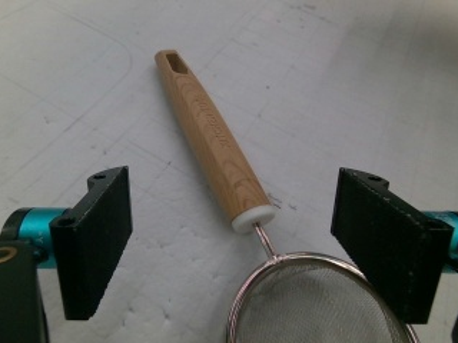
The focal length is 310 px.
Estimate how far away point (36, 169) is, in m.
0.149
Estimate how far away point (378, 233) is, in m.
0.082
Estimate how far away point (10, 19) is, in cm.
20.7
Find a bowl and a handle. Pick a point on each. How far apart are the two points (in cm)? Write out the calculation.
Bowl: at (314, 303), depth ≈ 13.1 cm
Handle: at (209, 135), depth ≈ 15.1 cm
Gap across the image ≈ 8.6 cm
Depth gap = 15.1 − 13.1 = 2.0 cm
Total distance = √(gap across the image² + depth gap²) = √(8.6² + 2.0²) = 8.8 cm
